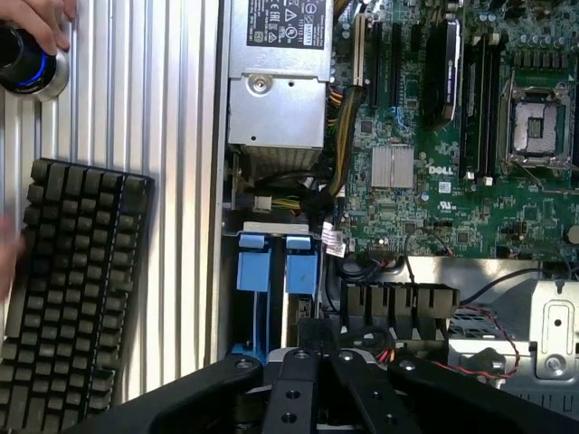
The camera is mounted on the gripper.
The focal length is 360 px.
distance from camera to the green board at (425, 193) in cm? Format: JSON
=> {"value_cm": 37.6}
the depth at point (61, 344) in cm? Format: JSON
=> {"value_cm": 36.9}
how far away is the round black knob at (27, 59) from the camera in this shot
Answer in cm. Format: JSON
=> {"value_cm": 35.3}
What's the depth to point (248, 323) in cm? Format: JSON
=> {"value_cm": 28.7}
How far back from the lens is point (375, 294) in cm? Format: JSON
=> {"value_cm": 30.9}
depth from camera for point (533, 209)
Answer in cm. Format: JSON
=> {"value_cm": 38.6}
